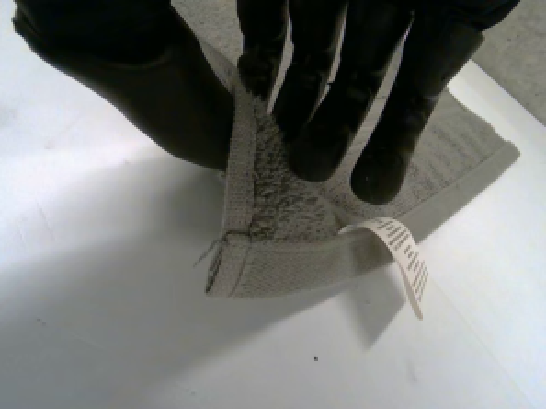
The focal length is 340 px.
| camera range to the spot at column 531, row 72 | 55.2 cm |
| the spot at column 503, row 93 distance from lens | 56.2 cm |
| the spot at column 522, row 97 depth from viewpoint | 56.7 cm |
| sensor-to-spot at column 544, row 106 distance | 55.0 cm |
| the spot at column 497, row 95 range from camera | 53.7 cm |
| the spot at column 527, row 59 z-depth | 55.1 cm |
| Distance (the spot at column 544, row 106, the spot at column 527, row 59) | 8.4 cm |
